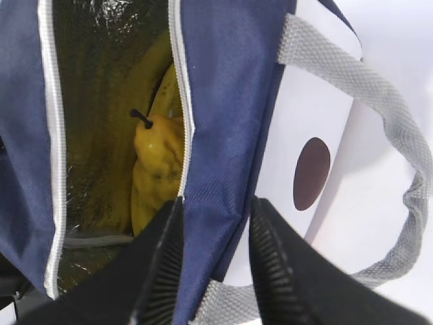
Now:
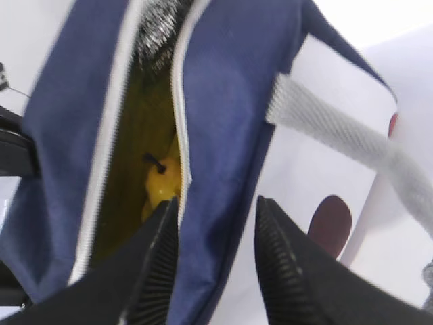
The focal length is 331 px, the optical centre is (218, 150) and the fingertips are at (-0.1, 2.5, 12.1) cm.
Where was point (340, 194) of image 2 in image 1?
[321, 136]
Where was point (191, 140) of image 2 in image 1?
[193, 88]
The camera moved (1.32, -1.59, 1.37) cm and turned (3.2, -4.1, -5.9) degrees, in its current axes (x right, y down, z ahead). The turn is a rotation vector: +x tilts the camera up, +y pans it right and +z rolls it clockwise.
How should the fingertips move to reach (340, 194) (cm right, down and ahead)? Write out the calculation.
Match in image 1: (321, 136)
Lens distortion: small
Corrected for the turn = (321, 136) rotated by (-3.2, 4.1, 5.9) degrees = (348, 167)
Parallax in y = 167 - 194 = -27 px
Pixels from centre = 167 - 150 = 17 px
Depth = (focal length * move down - pixels from centre * move ahead) / parallax = (331 * (-1.59) - 17 * 1.37) / (-27) = (-526.29 - 23.29) / (-27) = -549.58 / (-27) = 20.4 cm
Right of the camera = (x - centre x) * depth / focal length = (340 - 218) * 20.4 / 331 = 7.5 cm
Down from the camera = (y - centre y) * depth / focal length = (194 - 150) * 20.4 / 331 = 2.7 cm
From the fingertips = (right, down, depth) - fingertips = (7.5, 2.7, 20.4) - (-0.1, 2.5, 12.1) = (7.6, 0.2, 8.3) cm
Would the fingertips close on that exact spot? no
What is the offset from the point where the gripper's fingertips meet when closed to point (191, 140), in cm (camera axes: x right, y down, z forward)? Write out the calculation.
Match in image 1: (193, 88)
Lens distortion: small
Corrected for the turn = (193, 88) rotated by (-3.2, 4.1, 5.9) degrees = (222, 106)
Parallax in y = 106 - 140 = -34 px
Pixels from centre = 106 - 150 = -44 px
Depth = (focal length * move down - pixels from centre * move ahead) / parallax = (331 * (-1.59) - (-44) * 1.37) / (-34) = (-526.29 - (-60.28)) / (-34) = -466.01 / (-34) = 13.7 cm
Right of the camera = (x - centre x) * depth / focal length = (191 - 218) * 13.7 / 331 = -1.1 cm
Down from the camera = (y - centre y) * depth / focal length = (140 - 150) * 13.7 / 331 = -0.4 cm
From the fingertips = (right, down, depth) - fingertips = (-1.1, -0.4, 13.7) - (-0.1, 2.5, 12.1) = (-1.0, -2.9, 1.6) cm
Would the fingertips close on that exact spot? no
